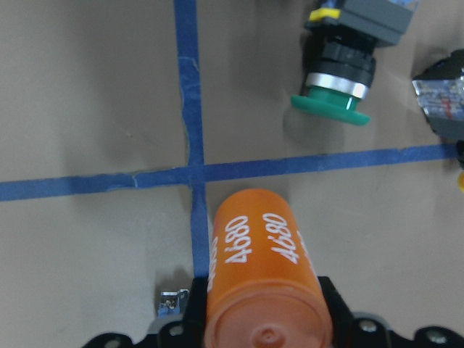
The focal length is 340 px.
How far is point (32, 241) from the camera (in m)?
0.175
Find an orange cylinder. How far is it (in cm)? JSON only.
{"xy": [266, 304], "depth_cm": 11.9}
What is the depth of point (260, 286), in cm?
11.9
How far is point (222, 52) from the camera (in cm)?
16.2
